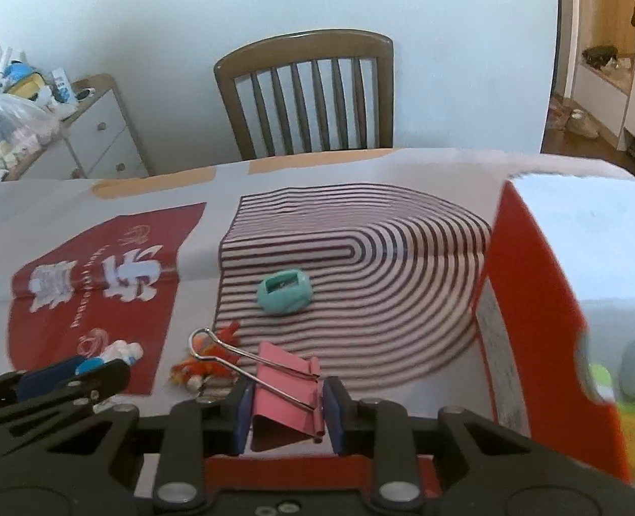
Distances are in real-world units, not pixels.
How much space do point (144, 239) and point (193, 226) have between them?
5.0 centimetres

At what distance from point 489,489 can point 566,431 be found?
9.2 centimetres

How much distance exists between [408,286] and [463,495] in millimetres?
217

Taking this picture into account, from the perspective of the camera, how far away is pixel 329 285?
0.271m

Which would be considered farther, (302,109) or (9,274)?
(302,109)

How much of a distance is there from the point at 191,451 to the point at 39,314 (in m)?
0.330

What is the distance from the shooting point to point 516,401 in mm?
163

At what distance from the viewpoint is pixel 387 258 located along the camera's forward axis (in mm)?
283

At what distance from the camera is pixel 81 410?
119 mm

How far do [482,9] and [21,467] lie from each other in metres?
1.140

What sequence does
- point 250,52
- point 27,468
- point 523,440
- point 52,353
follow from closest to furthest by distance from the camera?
point 27,468, point 523,440, point 52,353, point 250,52

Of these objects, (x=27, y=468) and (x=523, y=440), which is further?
(x=523, y=440)

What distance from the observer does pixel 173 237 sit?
0.323 meters

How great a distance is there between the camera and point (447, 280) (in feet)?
0.866

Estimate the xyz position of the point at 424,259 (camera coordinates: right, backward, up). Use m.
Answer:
(0.081, -0.278, 0.000)

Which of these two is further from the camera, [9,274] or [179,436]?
[9,274]

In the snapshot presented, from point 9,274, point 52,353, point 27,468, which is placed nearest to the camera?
point 27,468

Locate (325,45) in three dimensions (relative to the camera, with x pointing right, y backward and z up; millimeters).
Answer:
(29, -850, 542)

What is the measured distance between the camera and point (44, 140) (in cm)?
59.3

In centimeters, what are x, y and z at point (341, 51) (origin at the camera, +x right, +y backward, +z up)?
(6.8, -85.9, 52.8)

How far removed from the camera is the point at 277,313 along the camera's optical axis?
0.259m

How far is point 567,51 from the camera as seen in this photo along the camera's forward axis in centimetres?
196.9

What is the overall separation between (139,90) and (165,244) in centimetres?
85.9
